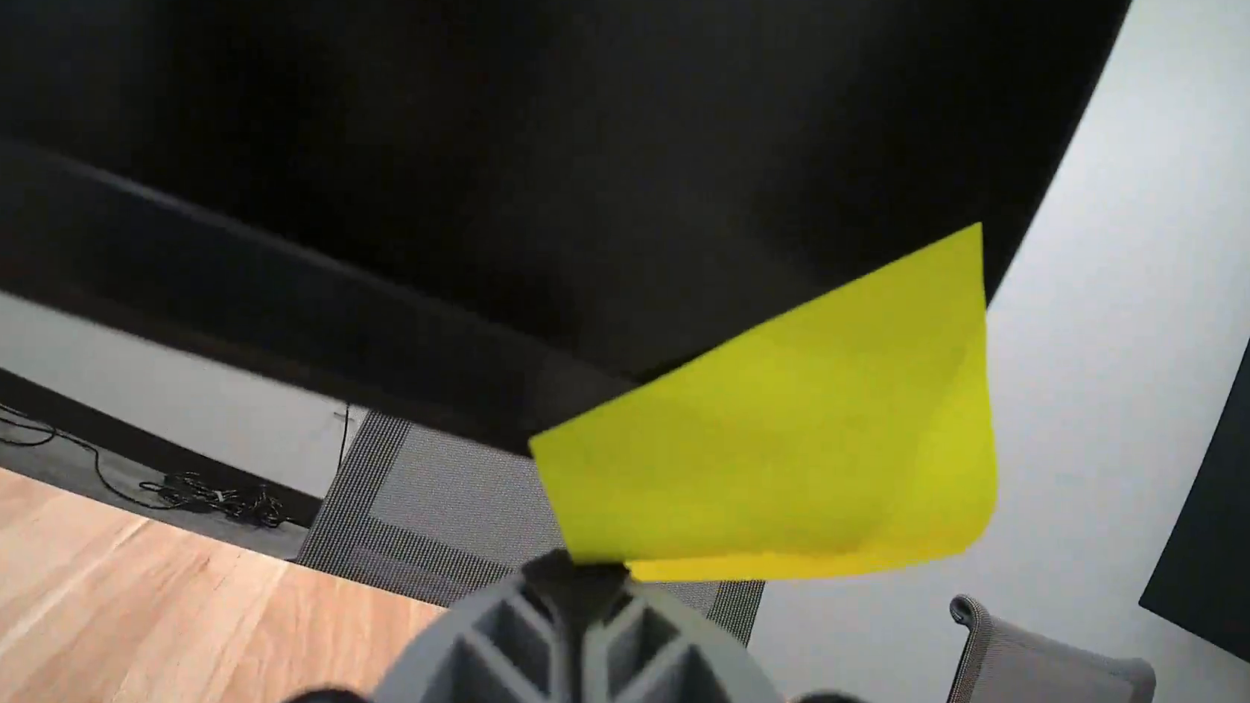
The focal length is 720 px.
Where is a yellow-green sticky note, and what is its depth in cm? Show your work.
Position in the image: (825, 446)
Endpoints: (594, 562), (986, 378)
Apparent span = sqrt((986 - 594)**2 + (562 - 378)**2) = 433 px
Actual span ~ 7.0 cm
Depth = focal length * actual span / apparent span = 720 * 7.0 / 433 = 11.6 cm
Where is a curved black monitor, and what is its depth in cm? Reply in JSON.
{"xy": [454, 30], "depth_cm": 6.7}
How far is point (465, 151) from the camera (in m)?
0.07
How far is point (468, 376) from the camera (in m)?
0.08
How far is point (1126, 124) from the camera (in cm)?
164.2
